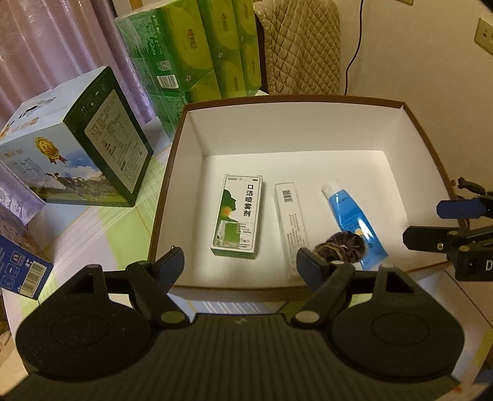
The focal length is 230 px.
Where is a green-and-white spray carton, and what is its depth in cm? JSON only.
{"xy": [239, 214], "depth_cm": 29.7}
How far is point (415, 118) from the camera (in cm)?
25.1
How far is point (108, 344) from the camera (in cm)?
4.3
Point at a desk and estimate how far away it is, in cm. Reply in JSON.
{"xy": [102, 234], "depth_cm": 33.5}
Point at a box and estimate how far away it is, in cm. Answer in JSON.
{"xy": [173, 173], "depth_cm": 25.4}
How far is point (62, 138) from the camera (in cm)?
21.1
